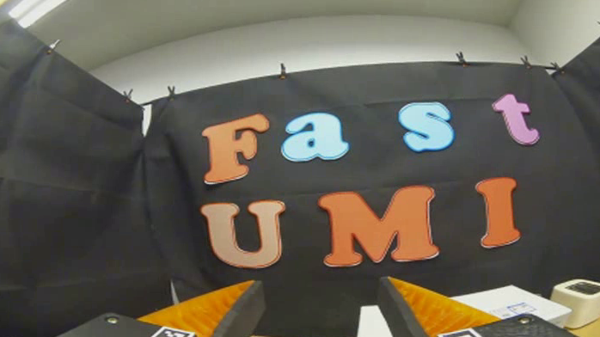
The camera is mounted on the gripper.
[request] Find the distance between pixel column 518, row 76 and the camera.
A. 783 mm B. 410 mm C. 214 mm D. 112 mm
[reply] A
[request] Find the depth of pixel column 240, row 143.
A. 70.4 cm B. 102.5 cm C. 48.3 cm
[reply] B
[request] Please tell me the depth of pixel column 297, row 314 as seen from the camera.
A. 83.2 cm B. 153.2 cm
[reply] A
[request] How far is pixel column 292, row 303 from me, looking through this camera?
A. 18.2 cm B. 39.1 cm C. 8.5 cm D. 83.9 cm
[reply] D
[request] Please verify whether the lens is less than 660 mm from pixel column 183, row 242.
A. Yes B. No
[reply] B
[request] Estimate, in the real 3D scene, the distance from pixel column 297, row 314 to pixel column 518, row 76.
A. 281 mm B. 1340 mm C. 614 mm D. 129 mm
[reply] B
